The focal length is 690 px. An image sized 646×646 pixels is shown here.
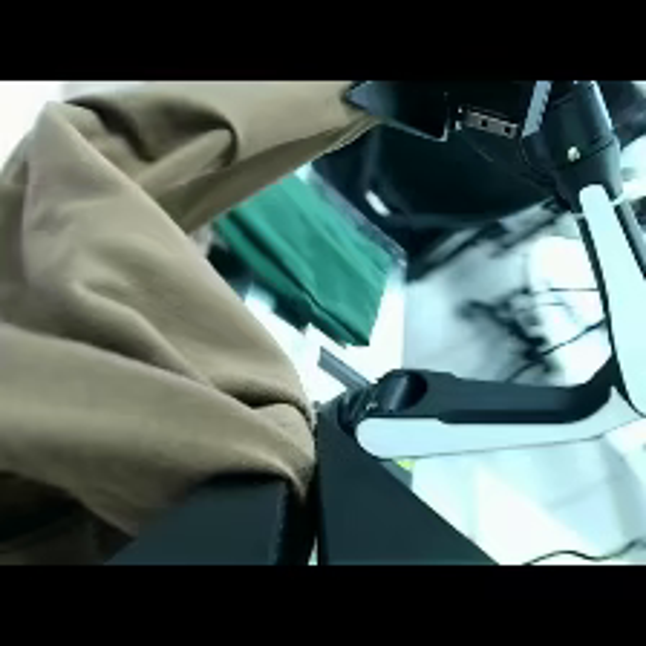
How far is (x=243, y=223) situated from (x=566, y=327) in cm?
102.4

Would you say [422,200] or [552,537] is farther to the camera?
[422,200]

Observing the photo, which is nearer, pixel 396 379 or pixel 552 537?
pixel 396 379

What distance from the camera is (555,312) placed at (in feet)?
5.33

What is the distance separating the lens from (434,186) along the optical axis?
165.2 centimetres

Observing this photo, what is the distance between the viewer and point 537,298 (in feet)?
5.35

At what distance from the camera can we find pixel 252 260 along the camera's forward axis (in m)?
0.90

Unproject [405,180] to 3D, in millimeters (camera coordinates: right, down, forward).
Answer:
(253, -374, 1684)

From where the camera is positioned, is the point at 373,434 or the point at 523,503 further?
the point at 523,503

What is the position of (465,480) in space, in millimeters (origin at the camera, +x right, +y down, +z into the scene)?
(230, 204, 966)

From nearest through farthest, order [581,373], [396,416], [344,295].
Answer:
[396,416]
[344,295]
[581,373]

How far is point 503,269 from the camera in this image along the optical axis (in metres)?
1.70

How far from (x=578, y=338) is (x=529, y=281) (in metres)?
0.18

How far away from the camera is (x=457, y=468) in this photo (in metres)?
0.97

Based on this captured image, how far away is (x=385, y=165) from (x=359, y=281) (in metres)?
0.77

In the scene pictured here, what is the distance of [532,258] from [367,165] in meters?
0.47

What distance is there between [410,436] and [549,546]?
440 millimetres

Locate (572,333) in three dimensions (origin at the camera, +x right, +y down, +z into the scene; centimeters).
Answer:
(64.0, -0.2, 163.4)

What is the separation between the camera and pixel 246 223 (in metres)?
0.88

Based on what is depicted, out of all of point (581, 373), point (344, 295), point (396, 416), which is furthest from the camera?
point (581, 373)

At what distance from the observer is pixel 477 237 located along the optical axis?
5.711 feet

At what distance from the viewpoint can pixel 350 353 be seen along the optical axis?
0.97 m

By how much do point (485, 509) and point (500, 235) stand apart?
983 mm
